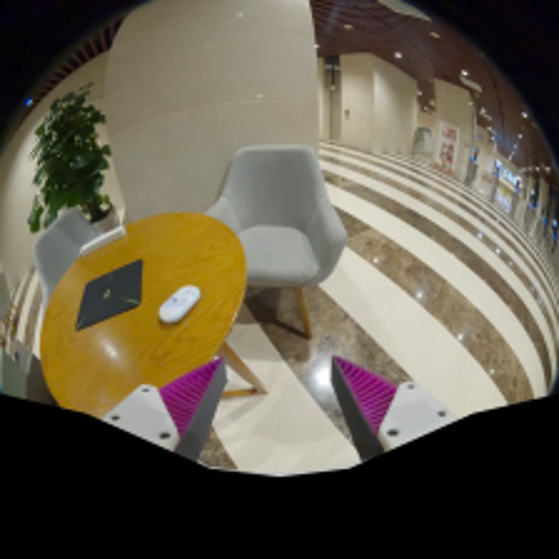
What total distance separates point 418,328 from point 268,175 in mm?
1428

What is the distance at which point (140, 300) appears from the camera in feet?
1.47

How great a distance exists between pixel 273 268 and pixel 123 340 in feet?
2.34

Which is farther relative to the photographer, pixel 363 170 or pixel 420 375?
pixel 363 170

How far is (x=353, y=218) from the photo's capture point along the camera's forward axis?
2.39 meters

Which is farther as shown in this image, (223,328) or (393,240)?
(393,240)

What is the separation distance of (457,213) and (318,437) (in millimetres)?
4104

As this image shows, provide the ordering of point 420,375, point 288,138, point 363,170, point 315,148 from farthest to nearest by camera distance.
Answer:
1. point 363,170
2. point 315,148
3. point 288,138
4. point 420,375

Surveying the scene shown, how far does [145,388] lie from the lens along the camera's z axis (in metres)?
0.09

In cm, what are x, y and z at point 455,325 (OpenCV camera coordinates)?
(142.2, 38.0, 129.9)

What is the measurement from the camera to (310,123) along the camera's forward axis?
1323 mm

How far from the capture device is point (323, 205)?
107.3 cm

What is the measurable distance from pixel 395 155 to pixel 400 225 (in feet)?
17.20

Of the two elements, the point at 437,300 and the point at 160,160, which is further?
the point at 437,300

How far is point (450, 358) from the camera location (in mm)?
1103

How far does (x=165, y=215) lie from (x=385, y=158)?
6.45m

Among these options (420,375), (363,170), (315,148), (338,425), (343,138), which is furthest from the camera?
(343,138)

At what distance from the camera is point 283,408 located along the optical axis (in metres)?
1.01

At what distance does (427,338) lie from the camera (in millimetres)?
1246

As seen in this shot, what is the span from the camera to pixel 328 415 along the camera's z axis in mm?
963

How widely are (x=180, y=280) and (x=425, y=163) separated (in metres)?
8.45

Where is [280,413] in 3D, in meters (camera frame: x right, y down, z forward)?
(0.005, 0.703, 0.990)

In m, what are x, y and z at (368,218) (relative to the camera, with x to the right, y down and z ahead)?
(1.061, -0.727, 2.413)
